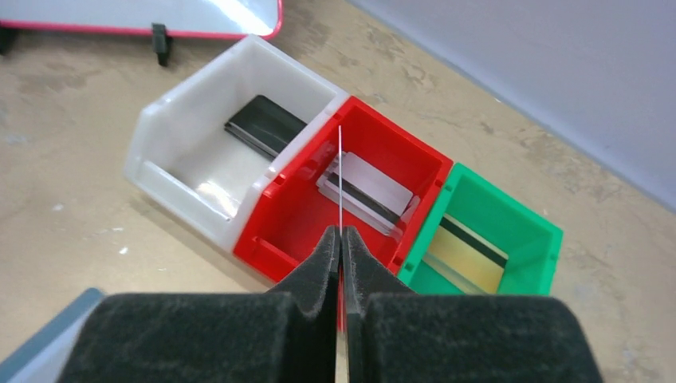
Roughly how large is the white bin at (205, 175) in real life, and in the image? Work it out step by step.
Real span ≈ 18.4 cm
Edge pixels: (166, 208), (283, 53)
Span in pixels = sqrt((283 - 166)^2 + (208 - 53)^2) = 194 px
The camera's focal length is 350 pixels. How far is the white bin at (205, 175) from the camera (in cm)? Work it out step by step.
Depth = focal length * real span / span in pixels = 350 * 18.4 / 194 = 33.2 cm
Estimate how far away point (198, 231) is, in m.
0.321
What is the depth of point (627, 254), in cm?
43.3
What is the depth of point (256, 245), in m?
0.281
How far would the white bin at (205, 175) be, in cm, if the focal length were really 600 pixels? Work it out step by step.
Depth = focal length * real span / span in pixels = 600 * 18.4 / 194 = 56.9 cm
